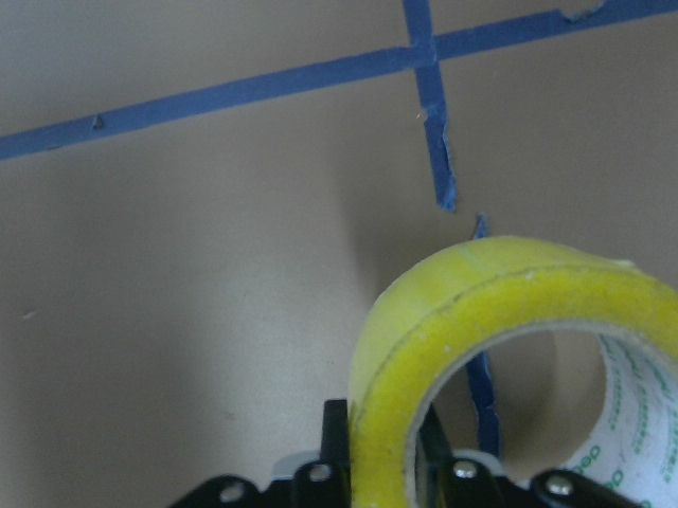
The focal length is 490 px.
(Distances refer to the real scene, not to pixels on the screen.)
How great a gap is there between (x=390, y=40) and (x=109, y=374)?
7.37 inches

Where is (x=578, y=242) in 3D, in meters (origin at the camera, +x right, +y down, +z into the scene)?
(0.096, -0.005, 0.200)

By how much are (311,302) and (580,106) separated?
13.3 cm

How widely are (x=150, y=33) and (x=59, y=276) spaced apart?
11.2 centimetres

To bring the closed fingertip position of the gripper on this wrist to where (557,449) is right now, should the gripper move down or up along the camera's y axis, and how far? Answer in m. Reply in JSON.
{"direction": "down", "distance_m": 0.025}

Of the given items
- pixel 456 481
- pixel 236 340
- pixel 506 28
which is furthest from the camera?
pixel 236 340

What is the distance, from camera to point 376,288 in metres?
0.207

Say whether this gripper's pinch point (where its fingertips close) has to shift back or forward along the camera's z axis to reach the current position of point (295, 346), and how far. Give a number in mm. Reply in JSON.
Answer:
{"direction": "forward", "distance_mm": 52}

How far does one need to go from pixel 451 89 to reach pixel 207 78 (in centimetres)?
10.0

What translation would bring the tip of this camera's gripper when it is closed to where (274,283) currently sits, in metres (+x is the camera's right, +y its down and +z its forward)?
(-0.040, -0.045, 0.050)

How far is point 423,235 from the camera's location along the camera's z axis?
20.3cm

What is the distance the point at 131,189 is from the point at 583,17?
0.195 m

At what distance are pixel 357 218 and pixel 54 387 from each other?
15.7cm

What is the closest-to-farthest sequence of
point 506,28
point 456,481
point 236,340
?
point 456,481 < point 506,28 < point 236,340

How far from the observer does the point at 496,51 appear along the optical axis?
7.62 inches

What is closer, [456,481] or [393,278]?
[456,481]

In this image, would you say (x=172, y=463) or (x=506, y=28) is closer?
(x=506, y=28)

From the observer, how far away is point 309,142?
20.3 cm

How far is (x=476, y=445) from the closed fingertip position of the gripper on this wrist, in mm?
72

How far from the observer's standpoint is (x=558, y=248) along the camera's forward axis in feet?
0.617

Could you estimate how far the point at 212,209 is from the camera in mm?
209

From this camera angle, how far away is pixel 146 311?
216 millimetres

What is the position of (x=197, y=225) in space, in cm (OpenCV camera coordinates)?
(-6.1, -1.2, 21.0)

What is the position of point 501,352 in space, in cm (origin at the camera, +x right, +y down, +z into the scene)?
(6.7, 4.1, 20.6)

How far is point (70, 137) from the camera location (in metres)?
0.210

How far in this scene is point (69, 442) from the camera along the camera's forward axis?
0.225 metres
